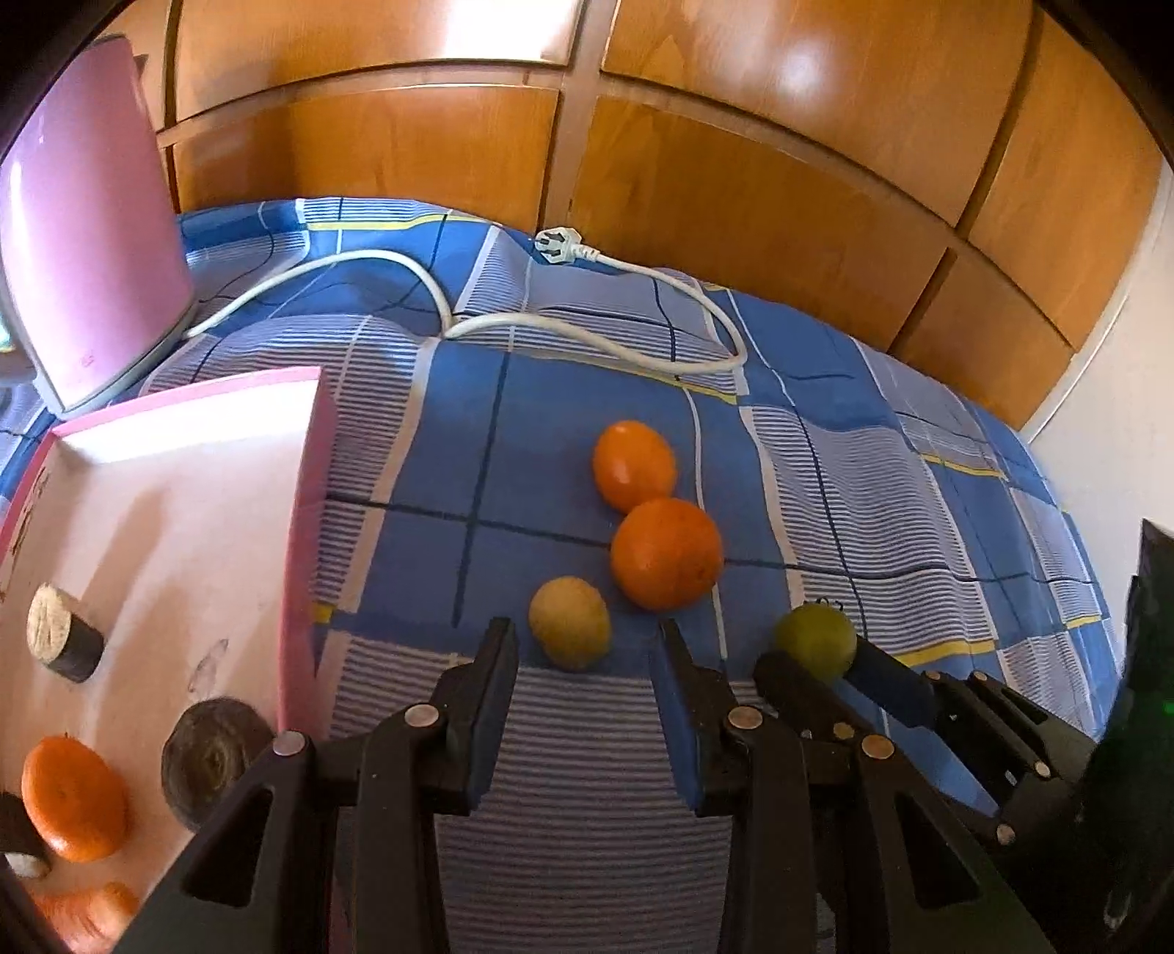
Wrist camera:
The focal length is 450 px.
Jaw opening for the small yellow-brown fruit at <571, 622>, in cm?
I'd say 2.4 cm.

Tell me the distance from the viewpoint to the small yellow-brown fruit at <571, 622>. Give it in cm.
Somewhere near 13.1 cm.

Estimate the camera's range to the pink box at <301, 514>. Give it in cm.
Somewhere near 11.7 cm.

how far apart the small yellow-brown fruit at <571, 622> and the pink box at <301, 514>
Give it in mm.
The distance is about 88 mm.

